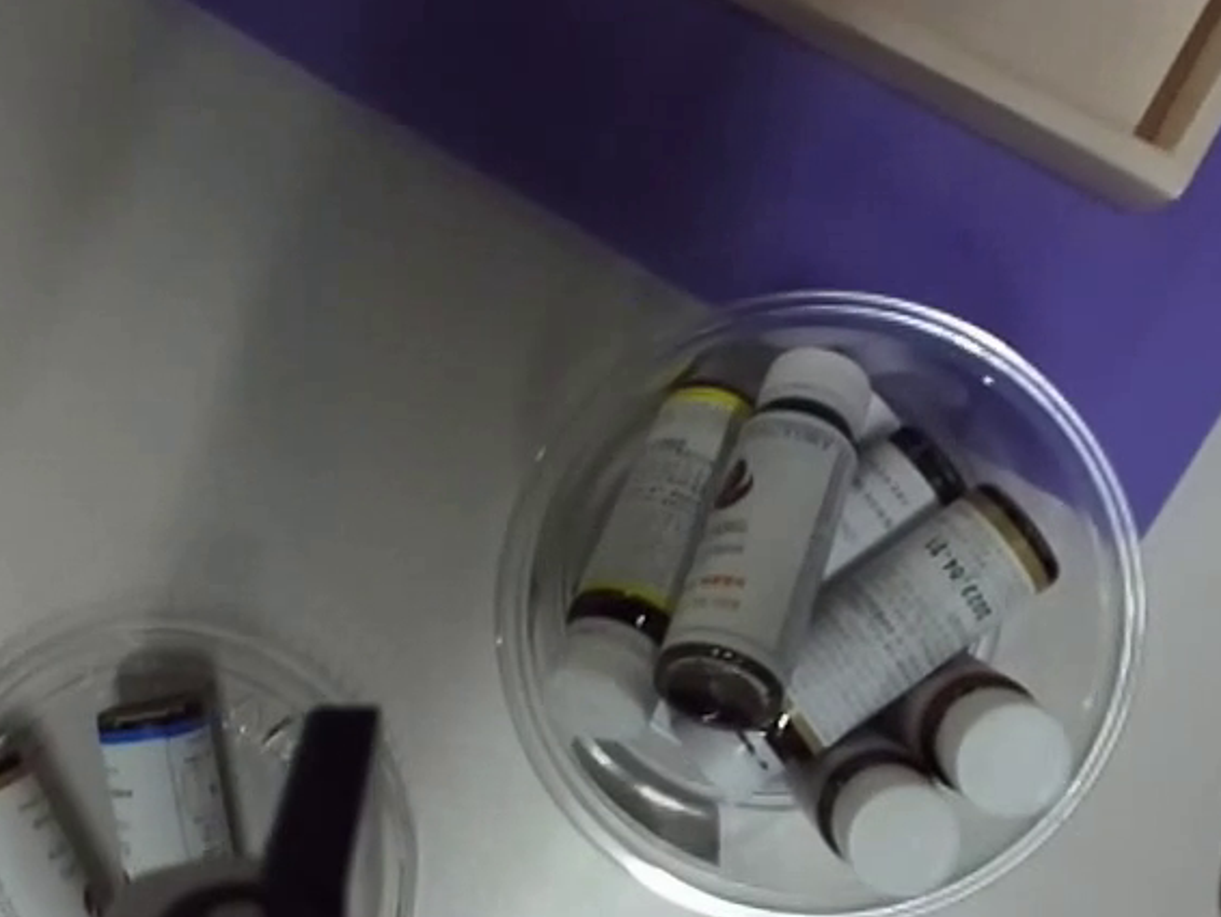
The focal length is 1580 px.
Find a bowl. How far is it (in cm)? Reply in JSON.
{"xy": [728, 853], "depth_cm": 31.8}
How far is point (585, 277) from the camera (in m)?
0.36
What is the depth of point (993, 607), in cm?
30.0
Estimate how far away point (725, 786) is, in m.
0.31
